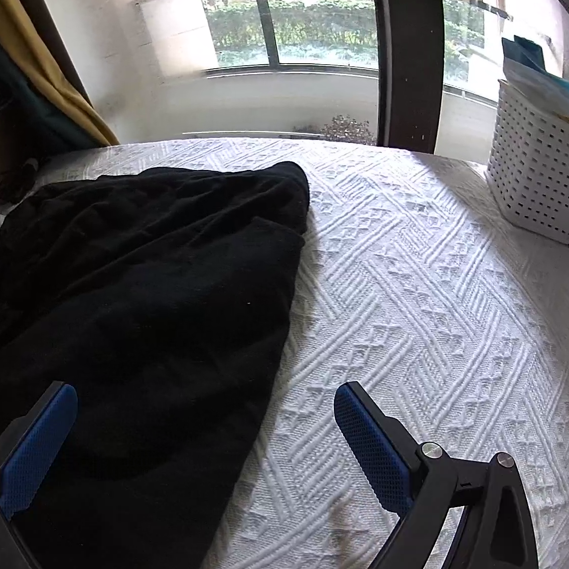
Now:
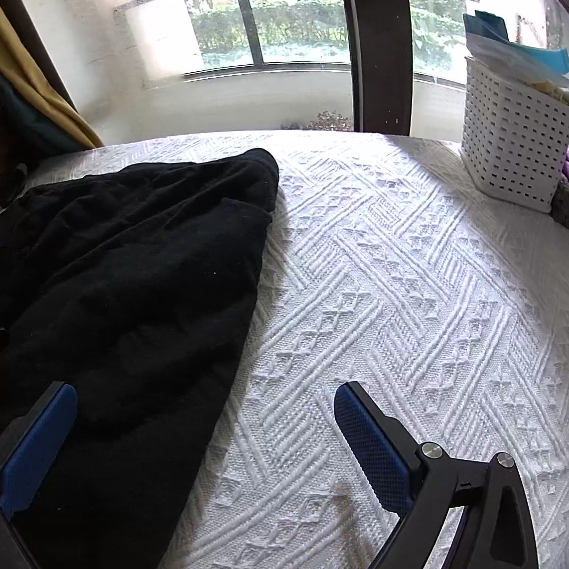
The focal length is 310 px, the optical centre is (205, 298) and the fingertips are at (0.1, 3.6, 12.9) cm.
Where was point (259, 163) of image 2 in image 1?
[292, 180]
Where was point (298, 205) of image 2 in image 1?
[328, 225]
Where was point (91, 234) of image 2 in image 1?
[108, 244]
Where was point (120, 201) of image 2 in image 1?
[140, 209]
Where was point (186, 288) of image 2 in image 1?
[215, 318]
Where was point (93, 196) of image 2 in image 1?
[110, 202]
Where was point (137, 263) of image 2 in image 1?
[159, 284]
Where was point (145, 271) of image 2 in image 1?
[167, 295]
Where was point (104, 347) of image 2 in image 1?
[123, 377]
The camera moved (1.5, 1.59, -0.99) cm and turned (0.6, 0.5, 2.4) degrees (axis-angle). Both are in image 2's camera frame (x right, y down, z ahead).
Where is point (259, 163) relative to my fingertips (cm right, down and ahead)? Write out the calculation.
In image 1: (292, 180)
Lens distortion: too large to triangulate
Depth by eye ≈ 20.1 cm
Right of the camera ≈ 3.8 cm
Down from the camera ≈ -9.5 cm
From the fingertips = (right, down, depth) - fingertips = (3.8, -9.5, 20.1) - (0.1, 3.6, 12.9) = (3.7, -13.1, 7.2) cm
Between the fingers? no
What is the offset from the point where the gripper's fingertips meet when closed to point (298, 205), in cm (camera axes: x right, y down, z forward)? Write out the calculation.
In image 1: (328, 225)
Lens distortion: too large to triangulate
Depth by eye ≈ 22.0 cm
Right of the camera ≈ 7.1 cm
Down from the camera ≈ -7.1 cm
From the fingertips = (right, down, depth) - fingertips = (7.1, -7.1, 22.0) - (0.1, 3.6, 12.9) = (7.0, -10.7, 9.1) cm
Between the fingers? no
